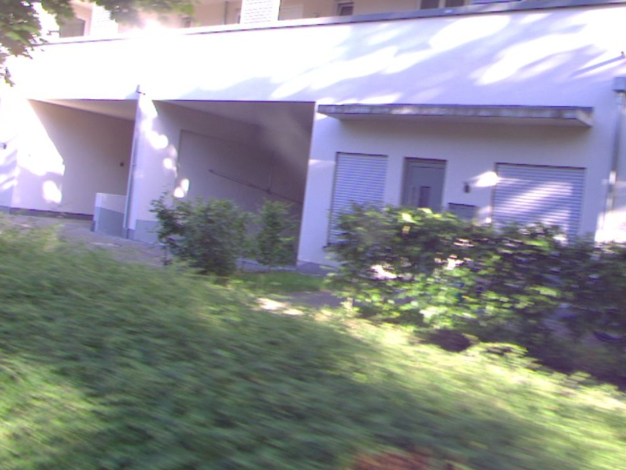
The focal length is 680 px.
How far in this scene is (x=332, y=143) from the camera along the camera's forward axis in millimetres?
14530

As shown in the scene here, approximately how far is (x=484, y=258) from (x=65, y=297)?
4434mm

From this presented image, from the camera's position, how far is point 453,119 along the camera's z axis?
12120 mm

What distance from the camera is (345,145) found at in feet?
46.9

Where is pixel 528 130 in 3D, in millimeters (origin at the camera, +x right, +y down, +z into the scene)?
(3742, -1760, 11410)

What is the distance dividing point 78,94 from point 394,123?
38.0 ft

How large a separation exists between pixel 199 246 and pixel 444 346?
4597 mm

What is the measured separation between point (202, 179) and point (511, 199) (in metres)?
11.2

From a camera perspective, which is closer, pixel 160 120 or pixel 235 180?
pixel 160 120

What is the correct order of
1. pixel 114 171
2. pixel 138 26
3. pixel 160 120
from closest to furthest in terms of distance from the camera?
pixel 138 26
pixel 160 120
pixel 114 171

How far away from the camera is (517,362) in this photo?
732 cm

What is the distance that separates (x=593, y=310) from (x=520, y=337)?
976mm

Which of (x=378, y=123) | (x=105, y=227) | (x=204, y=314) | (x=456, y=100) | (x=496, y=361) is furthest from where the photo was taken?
(x=105, y=227)

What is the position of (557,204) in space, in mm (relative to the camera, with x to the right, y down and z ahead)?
(4125, -499, 10997)

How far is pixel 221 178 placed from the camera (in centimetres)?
2112

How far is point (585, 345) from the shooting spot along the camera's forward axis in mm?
8329

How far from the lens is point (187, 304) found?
4.98 m

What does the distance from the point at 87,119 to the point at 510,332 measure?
19.6 meters

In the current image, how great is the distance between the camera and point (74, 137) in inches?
976

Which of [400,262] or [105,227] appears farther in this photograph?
[105,227]

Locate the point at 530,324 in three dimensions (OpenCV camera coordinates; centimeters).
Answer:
(244, 98, 736)

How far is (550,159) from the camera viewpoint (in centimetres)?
1111

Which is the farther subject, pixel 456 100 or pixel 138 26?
pixel 456 100
